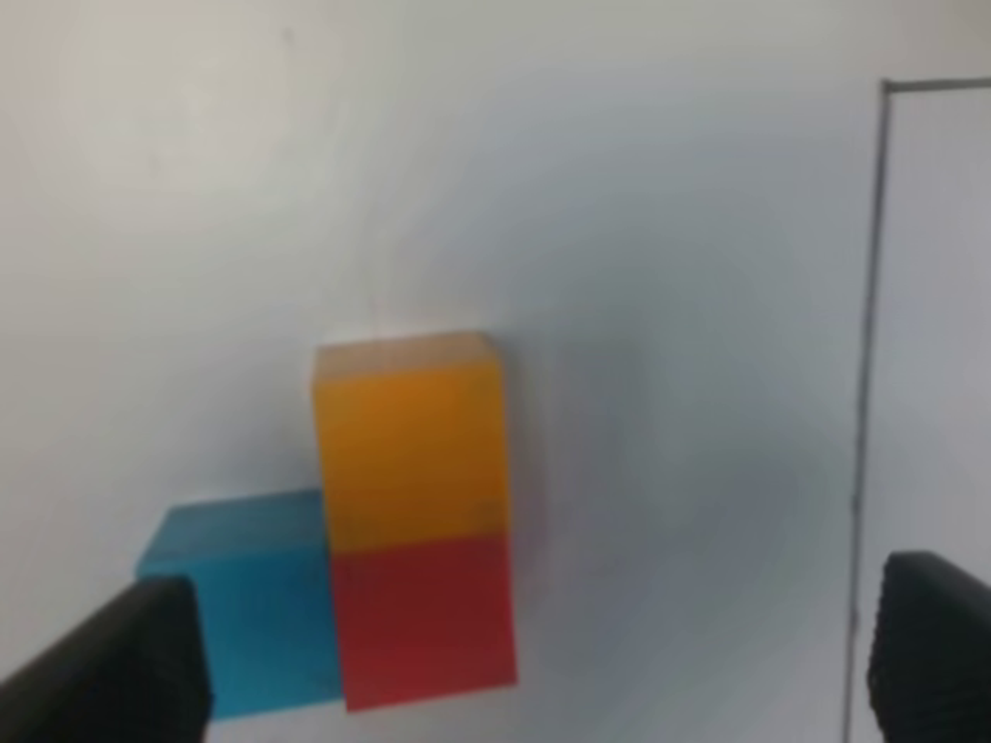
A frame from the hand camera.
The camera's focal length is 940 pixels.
Query: Up or down, and how much, to bring the fingers in line with the red block near [425, 610] in the wrist camera picture, in centimetres?
Result: Down: 5.3 cm
Query: fingertips to the orange block near [411, 418], forward component along the gripper's pointing direction only, in centimetres?
Result: 7.9 cm
Query: how far forward must the claw go to be level with the red block near [425, 610]
(in centimetres)
Result: 7.1 cm
Query: Lateral offset, tool tip to the red block near [425, 610], in centimetres?
Result: Left: 1.6 cm
Query: which way to nudge the arm for the orange block near [411, 418], left or right
Result: Left
